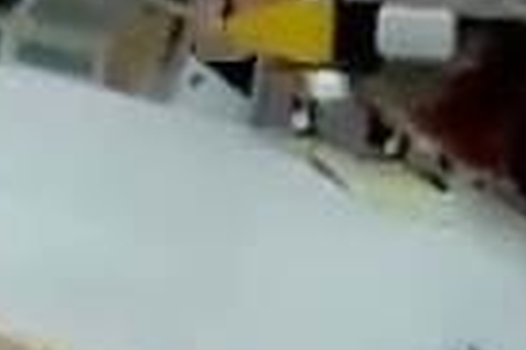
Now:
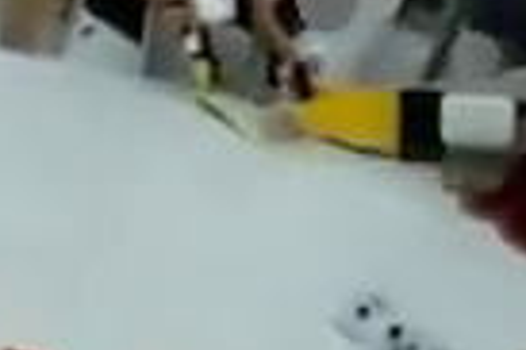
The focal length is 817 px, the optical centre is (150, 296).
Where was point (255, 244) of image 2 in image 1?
[357, 292]
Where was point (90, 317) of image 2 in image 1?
[207, 349]
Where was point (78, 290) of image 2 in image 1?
[199, 323]
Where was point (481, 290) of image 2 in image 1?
out of view
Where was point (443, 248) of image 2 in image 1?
out of view
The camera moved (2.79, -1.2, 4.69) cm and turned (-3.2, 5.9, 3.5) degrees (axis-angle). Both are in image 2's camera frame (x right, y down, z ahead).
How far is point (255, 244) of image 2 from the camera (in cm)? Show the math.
Same point in image 1: (357, 292)
Lens distortion: too large to triangulate
Depth ≈ 95.2 cm
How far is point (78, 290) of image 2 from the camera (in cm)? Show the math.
Same point in image 1: (199, 323)
Lens distortion: small
Without the rotation = (199, 323) rotated by (3.2, -5.9, -3.5) degrees = (115, 277)
Parallax in x = 115 - 78 = 37 px
Pixels from centre = 115 - 150 = -35 px
Depth = (focal length · move right - pixels from centre · move ahead) / parallax = (817 · 2.79 - (-35) · 4.69) / 37 = (2279.43 - (-164.15)) / 37 = 2443.58 / 37 = 66.0 cm
